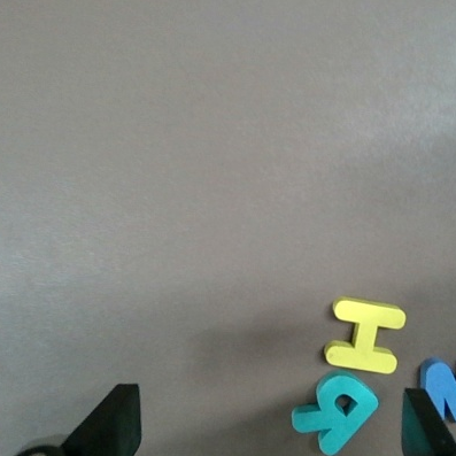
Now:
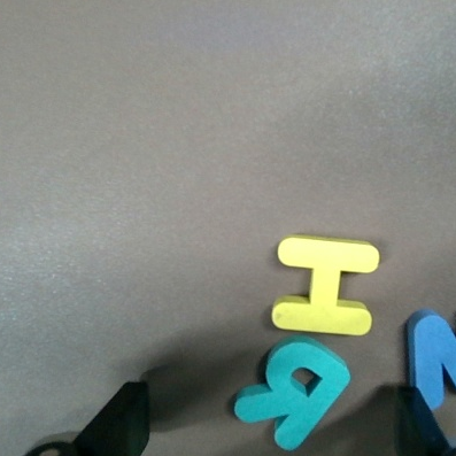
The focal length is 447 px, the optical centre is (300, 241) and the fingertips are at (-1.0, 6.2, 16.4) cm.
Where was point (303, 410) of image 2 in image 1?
[341, 426]
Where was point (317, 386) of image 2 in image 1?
[354, 409]
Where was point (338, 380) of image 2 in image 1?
[369, 406]
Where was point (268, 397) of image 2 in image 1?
[317, 415]
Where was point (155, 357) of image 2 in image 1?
[234, 379]
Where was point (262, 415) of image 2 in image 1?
[312, 427]
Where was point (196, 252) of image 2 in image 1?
[271, 304]
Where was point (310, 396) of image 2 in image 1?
[348, 416]
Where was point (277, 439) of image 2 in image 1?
[321, 446]
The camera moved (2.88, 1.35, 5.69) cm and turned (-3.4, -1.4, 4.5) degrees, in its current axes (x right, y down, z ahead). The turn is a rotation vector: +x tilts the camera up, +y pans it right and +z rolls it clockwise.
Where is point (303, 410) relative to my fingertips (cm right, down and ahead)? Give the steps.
In image 1: (341, 426)
Lens distortion: small
Without the rotation = (341, 426) rotated by (3.4, 1.4, -4.5) degrees = (364, 392)
Disparity in x = 364 - 303 = 61 px
Pixels from centre = 364 - 300 = 64 px
Depth = (focal length × move right - pixels from centre × move ahead) / disparity = (447 × 2.88 - 64 × 5.69) / 61 = (1287.36 - 364.16) / 61 = 923.2 / 61 = 15.1 cm
Right of the camera = (x - centre x) × depth / focal length = (303 - 300) × 15.1 / 447 = 0.1 cm
Down from the camera = (y - centre y) × depth / focal length = (410 - 241) × 15.1 / 447 = 5.7 cm
From the fingertips = (right, down, depth) - fingertips = (0.1, 5.7, 15.1) - (-1.0, 6.2, 16.4) = (1.1, -0.5, -1.3) cm
Between the fingers? yes
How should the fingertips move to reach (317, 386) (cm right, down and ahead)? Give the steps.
In image 1: (354, 409)
Lens distortion: small
Without the rotation = (354, 409) rotated by (3.4, 1.4, -4.5) degrees = (376, 375)
Disparity in x = 376 - 317 = 59 px
Pixels from centre = 376 - 300 = 76 px
Depth = (focal length × move right - pixels from centre × move ahead) / disparity = (447 × 2.88 - 76 × 5.69) / 59 = (1287.36 - 432.44) / 59 = 854.92 / 59 = 14.5 cm
Right of the camera = (x - centre x) × depth / focal length = (317 - 300) × 14.5 / 447 = 0.6 cm
Down from the camera = (y - centre y) × depth / focal length = (386 - 241) × 14.5 / 447 = 4.7 cm
From the fingertips = (right, down, depth) - fingertips = (0.6, 4.7, 14.5) - (-1.0, 6.2, 16.4) = (1.6, -1.5, -1.9) cm
Between the fingers? maybe
